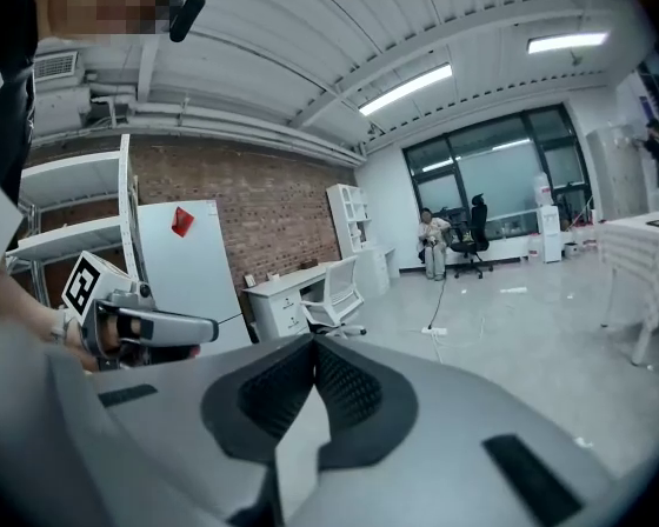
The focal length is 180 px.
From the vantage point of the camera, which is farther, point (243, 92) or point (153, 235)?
point (243, 92)

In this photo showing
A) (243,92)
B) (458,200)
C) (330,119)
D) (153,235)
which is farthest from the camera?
(458,200)

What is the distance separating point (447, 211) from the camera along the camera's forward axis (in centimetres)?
293.9

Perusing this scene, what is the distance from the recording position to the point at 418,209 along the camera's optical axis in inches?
122.84

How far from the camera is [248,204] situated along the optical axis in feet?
5.750

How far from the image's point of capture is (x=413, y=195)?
3062 millimetres

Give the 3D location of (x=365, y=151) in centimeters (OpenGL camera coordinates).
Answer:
(76.5, 230.1, -324.6)

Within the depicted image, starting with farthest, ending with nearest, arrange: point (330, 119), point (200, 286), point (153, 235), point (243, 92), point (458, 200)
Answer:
point (458, 200) → point (330, 119) → point (243, 92) → point (200, 286) → point (153, 235)

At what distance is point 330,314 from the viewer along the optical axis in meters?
1.403

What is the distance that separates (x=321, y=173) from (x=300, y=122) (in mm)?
957

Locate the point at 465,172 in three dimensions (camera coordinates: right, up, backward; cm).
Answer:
(249.0, 160.4, -257.8)

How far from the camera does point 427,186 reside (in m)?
3.069

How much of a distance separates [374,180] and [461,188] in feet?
5.503

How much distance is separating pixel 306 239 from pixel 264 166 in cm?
109.2

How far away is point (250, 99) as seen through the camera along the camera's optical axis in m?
1.391

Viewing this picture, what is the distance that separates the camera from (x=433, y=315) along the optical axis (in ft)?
5.504

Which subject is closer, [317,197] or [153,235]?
[153,235]

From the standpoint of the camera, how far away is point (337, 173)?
308.6cm

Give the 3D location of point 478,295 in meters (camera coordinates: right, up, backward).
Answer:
(1.719, -0.394, -1.739)

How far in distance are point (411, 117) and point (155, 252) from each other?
3889 millimetres

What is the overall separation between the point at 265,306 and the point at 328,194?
2048 millimetres

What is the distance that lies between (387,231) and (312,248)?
1753mm
